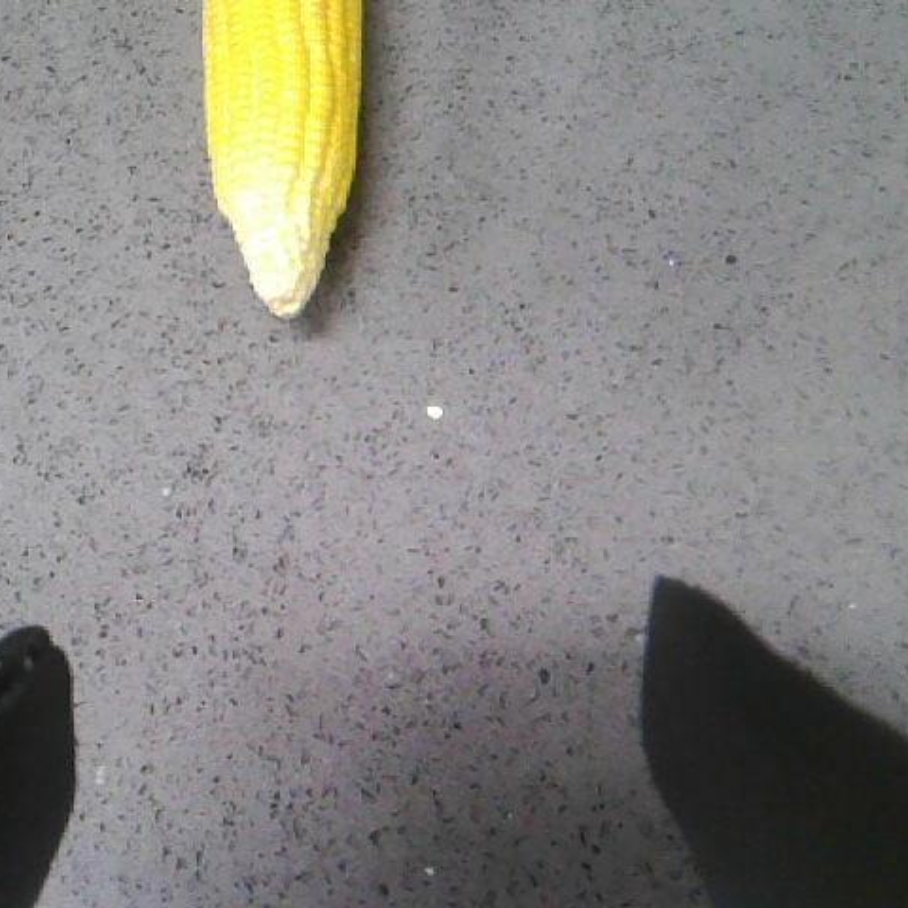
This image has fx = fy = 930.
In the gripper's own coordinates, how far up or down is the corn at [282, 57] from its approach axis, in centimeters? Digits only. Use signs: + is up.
7.7
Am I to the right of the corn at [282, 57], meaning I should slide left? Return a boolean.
true
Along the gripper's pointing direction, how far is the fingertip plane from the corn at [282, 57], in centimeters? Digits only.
18.5
